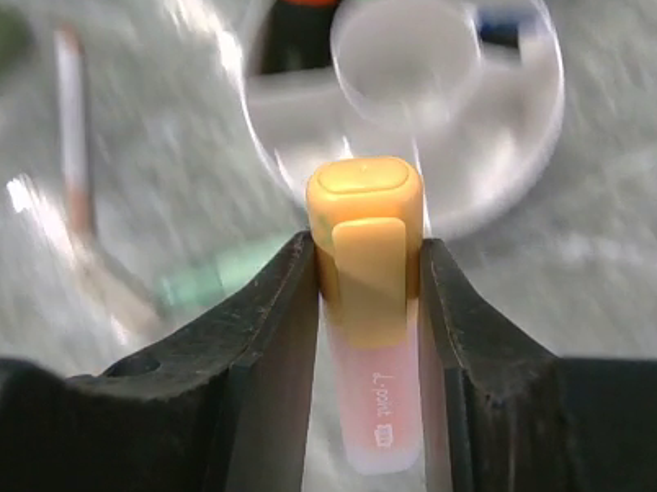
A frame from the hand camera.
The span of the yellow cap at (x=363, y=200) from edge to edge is 2.1 cm.
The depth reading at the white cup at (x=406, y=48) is 30.4 cm.
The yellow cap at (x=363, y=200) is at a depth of 12.6 cm.
